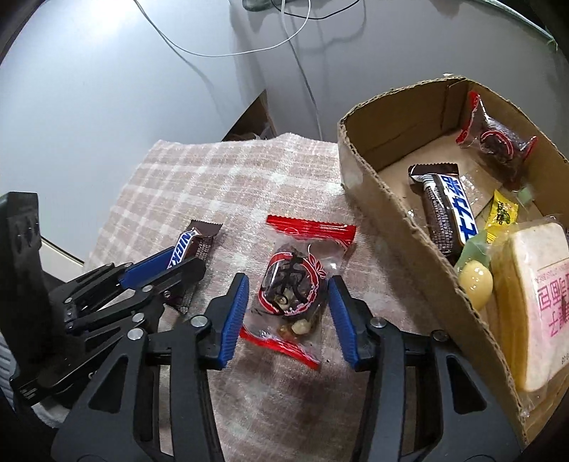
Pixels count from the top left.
Prompt: Check which of the point at (256,147) and the point at (358,400) is farther from the camera.
Response: The point at (256,147).

Prompt: Check which of the point at (383,173) and the point at (124,326) is farther from the camera.
Response: The point at (383,173).

Prompt: Check which of the point at (177,259) and the point at (319,299) is farther from the camera.
Response: The point at (177,259).

Prompt: Depth reading at the point at (425,258) (inches)?
Response: 2.9 inches.

Prompt: How long would a straight line from the point at (124,326) to the point at (319,299) be (inches)?
Response: 4.1 inches.

